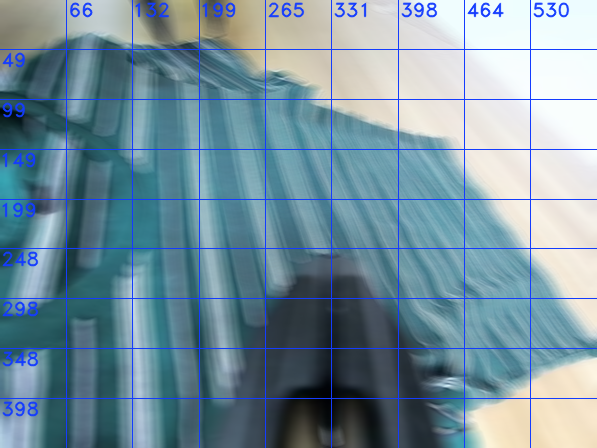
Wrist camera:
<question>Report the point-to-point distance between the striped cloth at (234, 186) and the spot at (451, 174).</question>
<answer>~0.288 meters</answer>
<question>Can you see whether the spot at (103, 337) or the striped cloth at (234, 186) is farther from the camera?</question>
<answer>The striped cloth at (234, 186).</answer>
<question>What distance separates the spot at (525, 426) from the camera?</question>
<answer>The camera is 0.190 meters from the spot at (525, 426).</answer>
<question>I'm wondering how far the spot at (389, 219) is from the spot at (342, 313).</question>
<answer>About 0.213 meters apart.</answer>
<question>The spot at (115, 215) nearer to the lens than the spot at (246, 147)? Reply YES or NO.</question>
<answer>YES</answer>
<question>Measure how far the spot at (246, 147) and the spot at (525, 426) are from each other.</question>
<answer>Roughly 0.290 meters.</answer>
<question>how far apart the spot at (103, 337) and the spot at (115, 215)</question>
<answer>Straight line: 0.069 meters.</answer>
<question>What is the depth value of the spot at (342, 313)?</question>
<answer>Approximately 0.065 meters.</answer>
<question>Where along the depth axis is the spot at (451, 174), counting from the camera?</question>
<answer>Maybe 0.363 meters.</answer>
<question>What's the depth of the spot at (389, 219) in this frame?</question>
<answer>The spot at (389, 219) sits about 0.263 meters away.</answer>
